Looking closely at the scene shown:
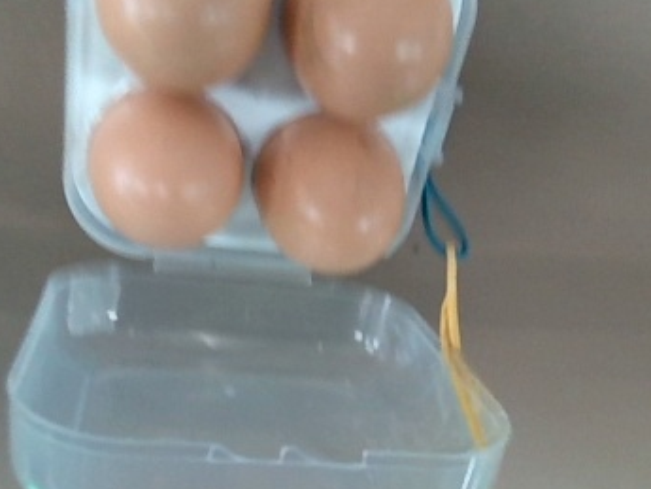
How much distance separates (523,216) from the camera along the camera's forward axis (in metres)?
0.27

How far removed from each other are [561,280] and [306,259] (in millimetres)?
121

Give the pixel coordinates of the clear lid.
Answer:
[240,440]

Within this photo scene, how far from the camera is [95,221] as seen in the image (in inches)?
8.78

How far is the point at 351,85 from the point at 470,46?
57 mm

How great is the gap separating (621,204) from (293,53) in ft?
0.47

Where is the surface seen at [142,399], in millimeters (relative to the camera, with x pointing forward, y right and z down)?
(207, -53, 45)

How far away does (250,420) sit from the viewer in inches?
8.26

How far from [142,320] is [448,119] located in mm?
115

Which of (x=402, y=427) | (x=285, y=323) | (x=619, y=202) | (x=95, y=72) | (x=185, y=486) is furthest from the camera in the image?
(x=619, y=202)

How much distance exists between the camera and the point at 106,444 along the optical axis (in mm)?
152

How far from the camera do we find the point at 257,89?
20.5 centimetres

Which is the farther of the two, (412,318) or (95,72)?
(412,318)

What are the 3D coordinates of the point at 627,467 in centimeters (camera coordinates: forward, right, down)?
(35.6, 14.6, 10.8)

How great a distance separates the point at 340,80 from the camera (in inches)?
7.71

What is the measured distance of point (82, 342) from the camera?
0.722 feet

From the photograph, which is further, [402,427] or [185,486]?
[402,427]

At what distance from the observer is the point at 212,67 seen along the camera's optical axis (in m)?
0.19
